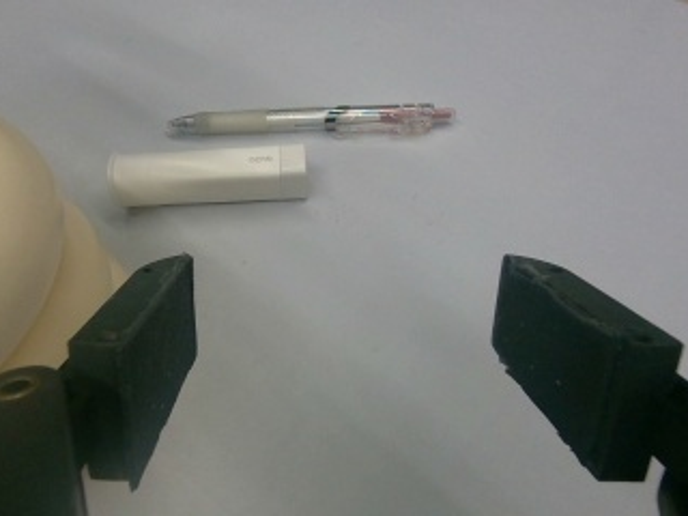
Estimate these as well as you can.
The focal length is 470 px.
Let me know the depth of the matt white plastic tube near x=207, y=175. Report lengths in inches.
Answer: 8.0 in
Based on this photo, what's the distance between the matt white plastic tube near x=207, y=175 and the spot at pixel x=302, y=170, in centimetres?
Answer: 4.2 cm
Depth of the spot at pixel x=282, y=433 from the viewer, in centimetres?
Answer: 16.4 cm
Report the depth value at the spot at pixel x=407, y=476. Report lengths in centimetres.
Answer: 15.7 cm
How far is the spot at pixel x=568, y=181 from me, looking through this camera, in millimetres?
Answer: 225 mm
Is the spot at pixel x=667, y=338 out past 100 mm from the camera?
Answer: no
